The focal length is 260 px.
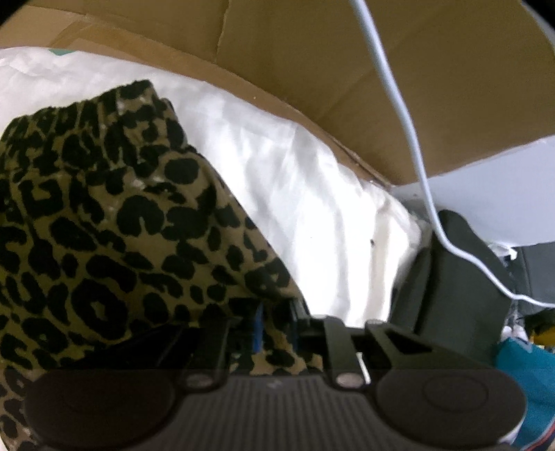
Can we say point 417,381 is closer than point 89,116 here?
Yes

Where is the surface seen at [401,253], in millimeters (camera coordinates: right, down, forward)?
(112, 12, 215)

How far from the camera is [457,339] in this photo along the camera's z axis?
206 millimetres

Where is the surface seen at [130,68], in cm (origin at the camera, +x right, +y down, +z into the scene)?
(-12.3, -14.3, 15.2)

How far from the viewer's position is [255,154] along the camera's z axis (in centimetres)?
17.3

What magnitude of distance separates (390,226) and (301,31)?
0.175m

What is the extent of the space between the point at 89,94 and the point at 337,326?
0.762 ft

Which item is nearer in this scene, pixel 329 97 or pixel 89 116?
pixel 89 116

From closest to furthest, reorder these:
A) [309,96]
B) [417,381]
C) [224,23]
1. [417,381]
2. [224,23]
3. [309,96]

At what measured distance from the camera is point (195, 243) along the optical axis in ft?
0.433

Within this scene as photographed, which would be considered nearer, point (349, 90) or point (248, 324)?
point (248, 324)

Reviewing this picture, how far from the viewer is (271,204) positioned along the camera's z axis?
0.170m

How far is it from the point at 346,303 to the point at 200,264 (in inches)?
4.46

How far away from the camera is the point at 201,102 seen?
0.549 feet

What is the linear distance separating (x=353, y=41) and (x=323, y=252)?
152mm

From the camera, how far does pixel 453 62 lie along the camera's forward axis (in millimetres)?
103

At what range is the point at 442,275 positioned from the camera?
21.4 cm

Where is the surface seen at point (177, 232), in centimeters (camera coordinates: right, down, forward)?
(-5.2, -0.4, 12.7)

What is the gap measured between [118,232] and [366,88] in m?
0.191

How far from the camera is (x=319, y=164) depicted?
176 millimetres

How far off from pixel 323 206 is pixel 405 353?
125 millimetres

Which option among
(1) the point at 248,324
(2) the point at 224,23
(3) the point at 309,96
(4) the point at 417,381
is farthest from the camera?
(3) the point at 309,96

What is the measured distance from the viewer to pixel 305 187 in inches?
6.95
